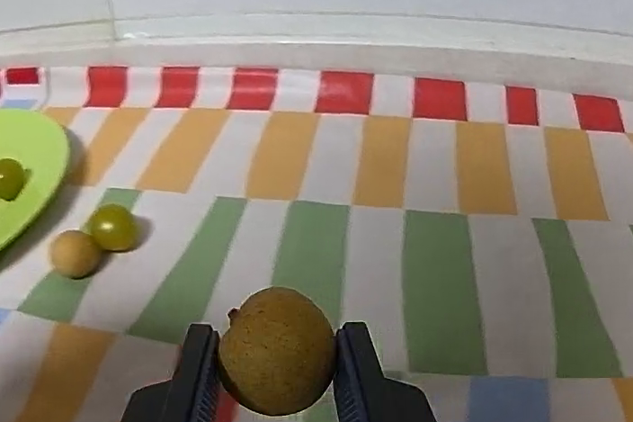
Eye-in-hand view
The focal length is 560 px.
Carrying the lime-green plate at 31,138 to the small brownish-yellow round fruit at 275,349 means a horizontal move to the right in the frame.
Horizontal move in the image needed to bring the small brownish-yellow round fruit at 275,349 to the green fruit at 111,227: left.
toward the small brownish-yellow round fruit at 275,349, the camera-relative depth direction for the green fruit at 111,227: closer
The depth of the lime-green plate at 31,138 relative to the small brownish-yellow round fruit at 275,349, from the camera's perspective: farther.
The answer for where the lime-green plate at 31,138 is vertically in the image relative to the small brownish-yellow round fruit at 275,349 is up.
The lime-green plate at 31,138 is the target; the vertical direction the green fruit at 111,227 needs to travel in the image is up.
